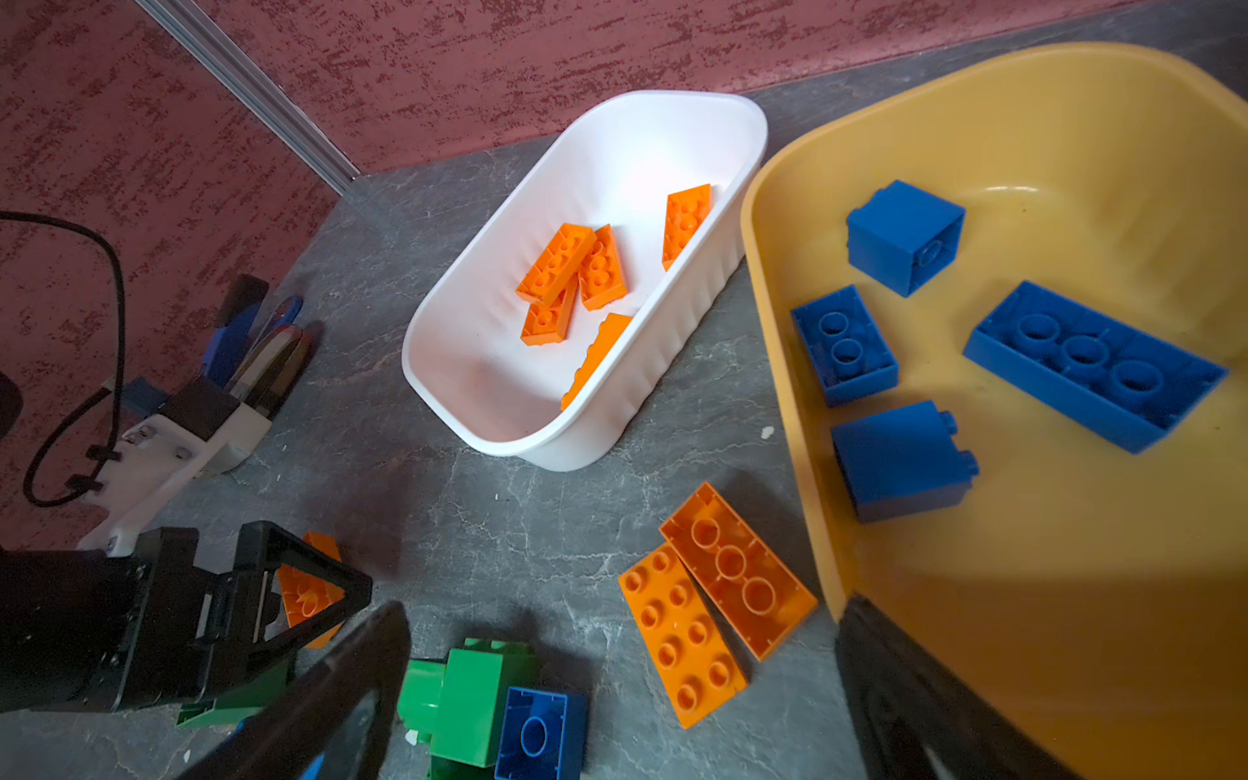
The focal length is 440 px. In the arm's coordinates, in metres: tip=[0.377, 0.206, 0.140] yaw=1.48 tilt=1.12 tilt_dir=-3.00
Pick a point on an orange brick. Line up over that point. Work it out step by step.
Orange brick: at (699, 670)
Going straight down, the gripper lands at: (730, 661)
Gap right in the image ≈ -0.014 m
Gap up in the image ≈ -0.002 m
Image right, in the arm's axes = (cos(yaw), sin(yaw)) = (cos(1.48), sin(1.48)) = (0.091, 0.996)
Image up, in the arm's axes = (-sin(yaw), cos(yaw)) = (-0.996, 0.091)
Move = gap right · image right + gap up · image up = -0.014 · (0.091, 0.996) + (-0.002) · (-0.996, 0.091) = (0.001, -0.014) m
New position = tip + move = (0.377, 0.206) + (0.001, -0.014) = (0.378, 0.192) m
Distance to move = √(0.001² + (-0.014)²) = 0.014 m
Lined up to begin with (within 0.02 m)? 0.014 < 0.02, so yes
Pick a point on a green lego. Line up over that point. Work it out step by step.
Green lego: at (205, 716)
Going straight down, the gripper lands at: (730, 661)
Gap right in the image ≈ -0.294 m
Gap up in the image ≈ -0.019 m
Image right, in the arm's axes = (cos(yaw), sin(yaw)) = (cos(1.48), sin(1.48)) = (0.091, 0.996)
Image up, in the arm's axes = (-sin(yaw), cos(yaw)) = (-0.996, 0.091)
Move = gap right · image right + gap up · image up = -0.294 · (0.091, 0.996) + (-0.019) · (-0.996, 0.091) = (-0.008, -0.295) m
New position = tip + move = (0.377, 0.206) + (-0.008, -0.295) = (0.369, -0.089) m
Distance to move = √((-0.008)² + (-0.295)²) = 0.295 m
Lined up to begin with (within 0.02 m)? 0.295 ≥ 0.02, so no
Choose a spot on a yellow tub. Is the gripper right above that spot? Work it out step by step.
Yellow tub: at (1072, 586)
Going straight down, the gripper lands at: (730, 661)
Gap right in the image ≈ 0.123 m
Gap up in the image ≈ 0.018 m
Image right, in the arm's axes = (cos(yaw), sin(yaw)) = (cos(1.48), sin(1.48)) = (0.091, 0.996)
Image up, in the arm's axes = (-sin(yaw), cos(yaw)) = (-0.996, 0.091)
Move = gap right · image right + gap up · image up = 0.123 · (0.091, 0.996) + 0.018 · (-0.996, 0.091) = (-0.007, 0.124) m
New position = tip + move = (0.377, 0.206) + (-0.007, 0.124) = (0.370, 0.330) m
Distance to move = √((-0.007)² + 0.124²) = 0.124 m
Lined up (within 0.02 m)? 0.124 ≥ 0.02, so no
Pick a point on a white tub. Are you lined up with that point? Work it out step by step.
White tub: at (652, 144)
Going straight down, the gripper lands at: (730, 661)
Gap right in the image ≈ -0.003 m
Gap up in the image ≈ 0.309 m
Image right, in the arm's axes = (cos(yaw), sin(yaw)) = (cos(1.48), sin(1.48)) = (0.091, 0.996)
Image up, in the arm's axes = (-sin(yaw), cos(yaw)) = (-0.996, 0.091)
Move = gap right · image right + gap up · image up = -0.003 · (0.091, 0.996) + 0.309 · (-0.996, 0.091) = (-0.308, 0.025) m
New position = tip + move = (0.377, 0.206) + (-0.308, 0.025) = (0.069, 0.231) m
Distance to move = √((-0.308)² + 0.025²) = 0.309 m
Lined up (within 0.02 m)? 0.309 ≥ 0.02, so no
